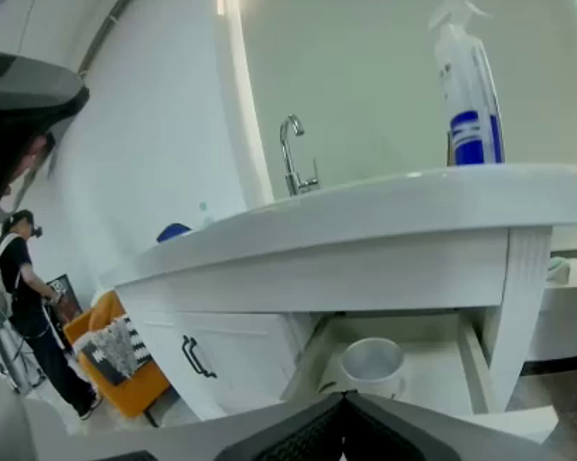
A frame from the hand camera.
Q1. quick check: the sink at (x=375, y=222) or the white cup at (x=372, y=364) closer to cam?
A1. the sink

Q2. Could you estimate how far the drawer at (x=471, y=366) is from the camera?
A2. 168 millimetres

Q3. the spot at (x=468, y=208) further than 250 millimetres from cam
Reply YES or NO.
A3. NO

Q4. How far from the camera would you say the spot at (x=331, y=202) is?
A4. 189 millimetres

Q5. In this picture, how far from the camera is the spot at (x=337, y=204)?
A5. 187 millimetres

Q6. Quick one: depth of the spot at (x=251, y=103)?
A6. 1005 millimetres

